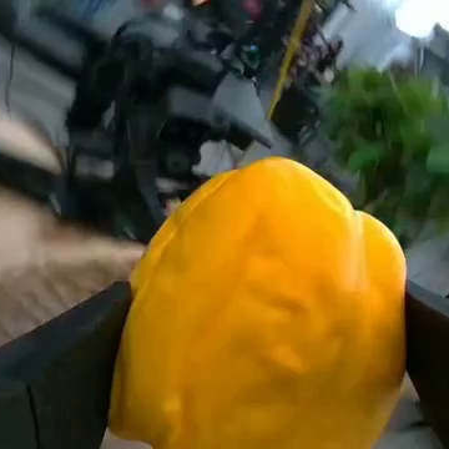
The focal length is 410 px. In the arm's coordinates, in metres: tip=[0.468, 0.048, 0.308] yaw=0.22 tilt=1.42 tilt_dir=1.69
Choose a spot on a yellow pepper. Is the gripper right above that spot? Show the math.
Yellow pepper: pixel (262, 306)
Spot straight below the gripper: (267, 295)
Offset right in the picture ≈ -0.011 m
Offset up in the picture ≈ -0.020 m
Picture right, in the arm's axes = (cos(yaw), sin(yaw)) = (cos(0.22), sin(0.22)) = (0.976, 0.218)
Picture up, in the arm's axes = (-sin(yaw), cos(yaw)) = (-0.218, 0.976)
Move = offset right × picture right + offset up × picture up = -0.011 × (0.976, 0.218) + (-0.020) × (-0.218, 0.976) = (-0.006, -0.022) m
New position = tip + move = (0.468, 0.048) + (-0.006, -0.022) = (0.462, 0.026) m
Length of the move = √((-0.006)² + (-0.022)²) = 0.023 m
Lined up (within 0.02 m)? 0.023 ≥ 0.02, so no
